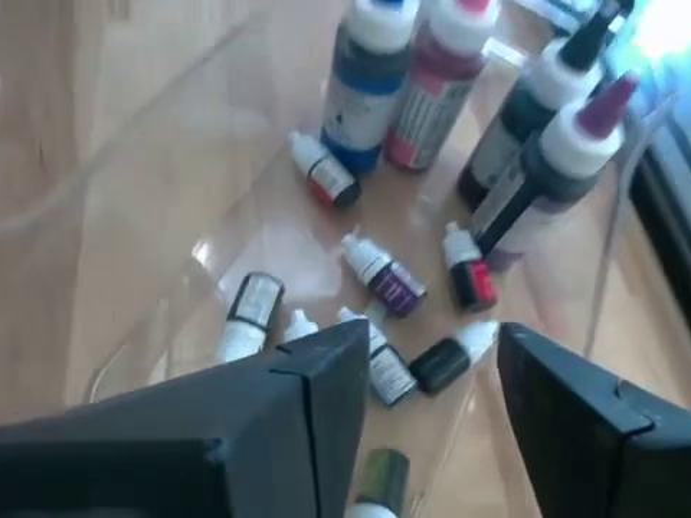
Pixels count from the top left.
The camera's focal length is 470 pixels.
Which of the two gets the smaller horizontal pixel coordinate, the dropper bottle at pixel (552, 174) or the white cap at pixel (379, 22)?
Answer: the white cap
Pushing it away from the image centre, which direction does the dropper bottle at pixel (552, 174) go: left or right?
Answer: right
